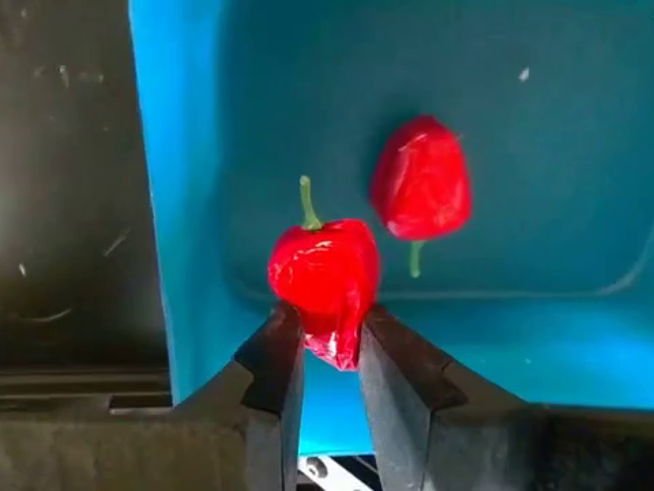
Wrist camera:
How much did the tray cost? The photo can't tell me its price.
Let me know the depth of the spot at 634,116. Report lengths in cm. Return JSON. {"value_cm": 16.2}
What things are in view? Two red peppers with green stems, a blue tray, a dark surface and the gripper's two jaws are in view.
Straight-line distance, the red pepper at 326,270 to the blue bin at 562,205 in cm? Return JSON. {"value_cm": 11.9}
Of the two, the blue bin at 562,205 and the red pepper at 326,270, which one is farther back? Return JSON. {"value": "blue bin"}
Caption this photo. Gripper at work over a blue tray
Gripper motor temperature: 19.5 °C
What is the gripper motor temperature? 19.5 °C
